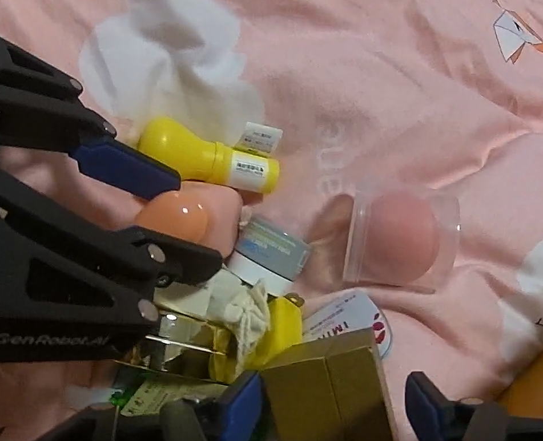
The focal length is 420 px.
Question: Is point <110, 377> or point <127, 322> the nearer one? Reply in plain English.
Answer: Point <127, 322> is in front.

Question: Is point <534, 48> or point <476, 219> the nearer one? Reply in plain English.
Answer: Point <476, 219> is in front.

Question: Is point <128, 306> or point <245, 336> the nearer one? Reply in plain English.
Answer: Point <128, 306> is in front.

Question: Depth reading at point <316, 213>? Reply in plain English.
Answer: Its depth is about 262 mm.

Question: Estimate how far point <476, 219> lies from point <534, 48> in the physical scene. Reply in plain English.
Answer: I'd say 281 mm.

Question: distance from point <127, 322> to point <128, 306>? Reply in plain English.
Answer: I get 5 mm.

